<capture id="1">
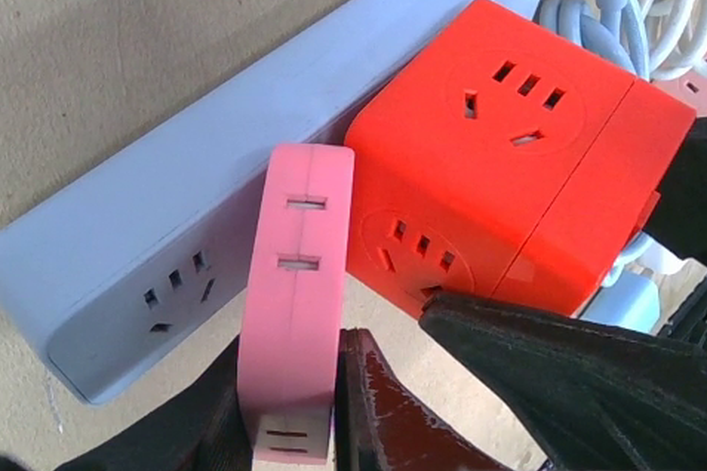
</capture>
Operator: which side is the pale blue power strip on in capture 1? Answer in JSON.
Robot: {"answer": "left"}
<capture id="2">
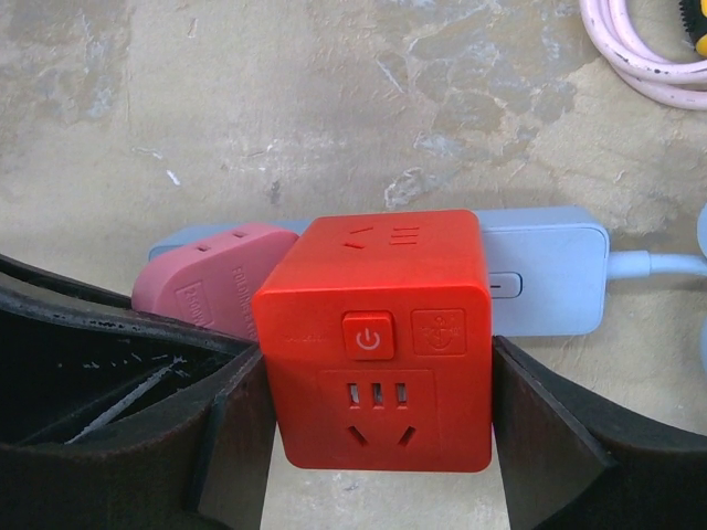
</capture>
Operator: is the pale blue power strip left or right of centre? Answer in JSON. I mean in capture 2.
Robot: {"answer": "right"}
